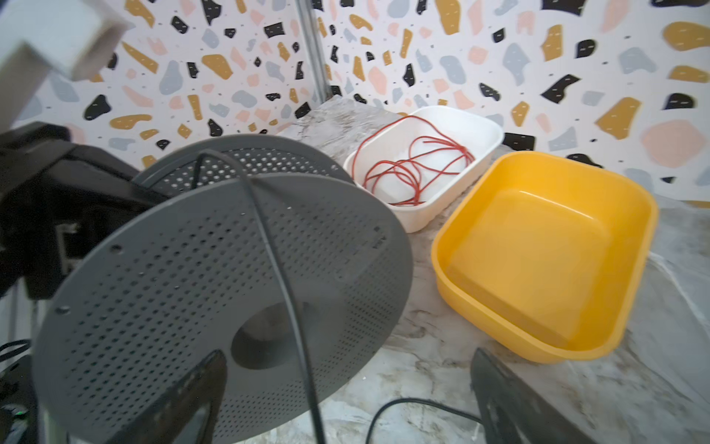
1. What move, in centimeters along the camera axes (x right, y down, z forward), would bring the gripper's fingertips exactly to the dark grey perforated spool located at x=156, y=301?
(-8.0, -1.8, 1.2)
